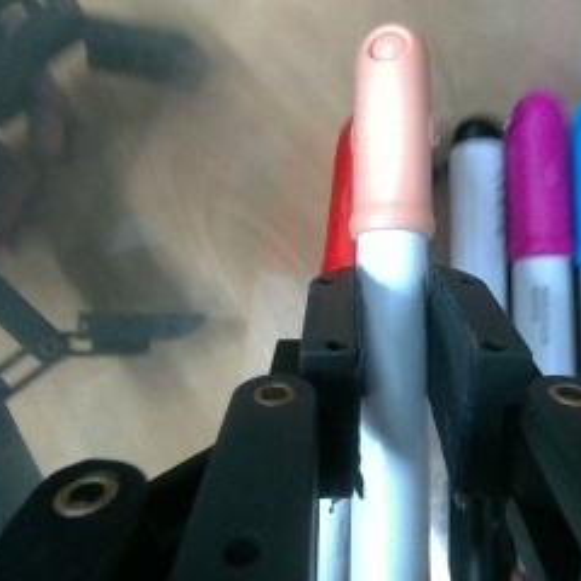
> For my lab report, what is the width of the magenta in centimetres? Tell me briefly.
1.6cm
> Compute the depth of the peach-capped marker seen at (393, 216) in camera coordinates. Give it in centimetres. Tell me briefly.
About 9.8cm from the camera.
